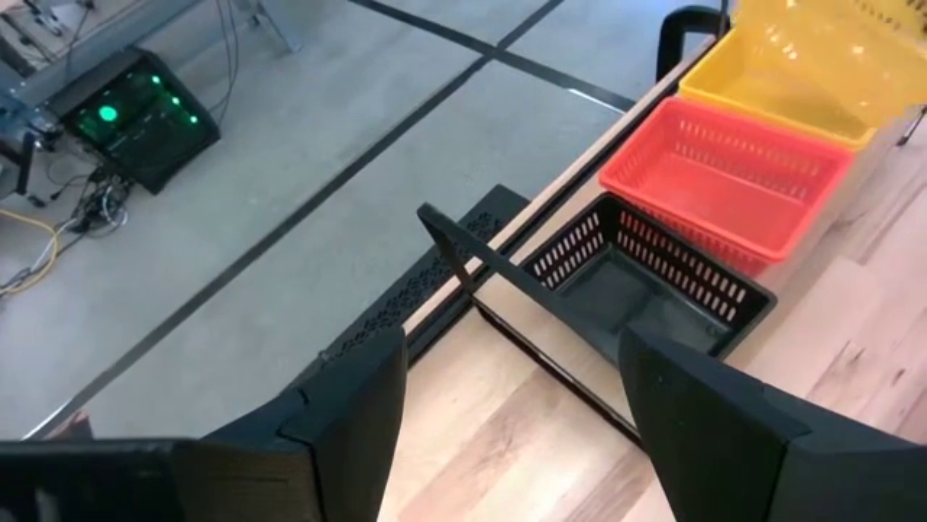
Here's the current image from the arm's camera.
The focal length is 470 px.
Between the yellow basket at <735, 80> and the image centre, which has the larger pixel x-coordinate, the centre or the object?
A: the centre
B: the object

B: the object

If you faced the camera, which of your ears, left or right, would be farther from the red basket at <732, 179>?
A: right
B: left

A: right

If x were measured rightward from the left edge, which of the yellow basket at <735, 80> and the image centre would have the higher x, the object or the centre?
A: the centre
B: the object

B: the object

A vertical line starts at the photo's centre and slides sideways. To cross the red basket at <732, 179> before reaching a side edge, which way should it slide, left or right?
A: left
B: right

B: right

